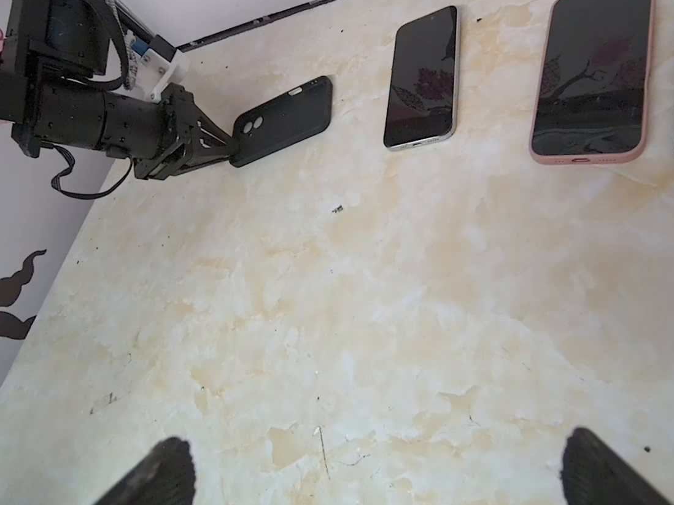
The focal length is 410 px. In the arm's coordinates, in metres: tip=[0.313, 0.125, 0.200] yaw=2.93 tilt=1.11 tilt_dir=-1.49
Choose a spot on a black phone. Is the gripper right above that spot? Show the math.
Black phone: pixel (422, 90)
Going straight down, the gripper lands at: (535, 479)
Error right in the picture ≈ -0.039 m
Error up in the picture ≈ 0.300 m
Picture right, in the arm's axes = (cos(yaw), sin(yaw)) = (cos(2.93), sin(2.93)) = (-0.978, 0.210)
Picture up, in the arm's axes = (-sin(yaw), cos(yaw)) = (-0.210, -0.978)
Move = error right * picture right + error up * picture up = -0.039 * (-0.978, 0.210) + 0.300 * (-0.210, -0.978) = (-0.025, -0.302) m
New position = tip + move = (0.313, 0.125) + (-0.025, -0.302) = (0.288, -0.177) m
Length of the move = sqrt((-0.025)^2 + (-0.302)^2) = 0.303 m
Lined up (within 0.02 m)? 0.303 >= 0.02, so no
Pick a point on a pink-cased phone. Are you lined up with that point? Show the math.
Pink-cased phone: pixel (631, 154)
Going straight down, the gripper lands at: (535, 479)
Error right in the picture ≈ 0.099 m
Error up in the picture ≈ 0.171 m
Picture right, in the arm's axes = (cos(yaw), sin(yaw)) = (cos(2.93), sin(2.93)) = (-0.978, 0.210)
Picture up, in the arm's axes = (-sin(yaw), cos(yaw)) = (-0.210, -0.978)
Move = error right * picture right + error up * picture up = 0.099 * (-0.978, 0.210) + 0.171 * (-0.210, -0.978) = (-0.133, -0.146) m
New position = tip + move = (0.313, 0.125) + (-0.133, -0.146) = (0.180, -0.021) m
Length of the move = sqrt((-0.133)^2 + (-0.146)^2) = 0.197 m
Lined up (within 0.02 m)? 0.197 >= 0.02, so no
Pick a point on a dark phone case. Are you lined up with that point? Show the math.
Dark phone case: pixel (296, 116)
Going straight down, the gripper lands at: (535, 479)
Error right in the picture ≈ -0.198 m
Error up in the picture ≈ 0.349 m
Picture right, in the arm's axes = (cos(yaw), sin(yaw)) = (cos(2.93), sin(2.93)) = (-0.978, 0.210)
Picture up, in the arm's axes = (-sin(yaw), cos(yaw)) = (-0.210, -0.978)
Move = error right * picture right + error up * picture up = -0.198 * (-0.978, 0.210) + 0.349 * (-0.210, -0.978) = (0.120, -0.383) m
New position = tip + move = (0.313, 0.125) + (0.120, -0.383) = (0.433, -0.258) m
Length of the move = sqrt(0.120^2 + (-0.383)^2) = 0.401 m
Lined up (within 0.02 m)? 0.401 >= 0.02, so no
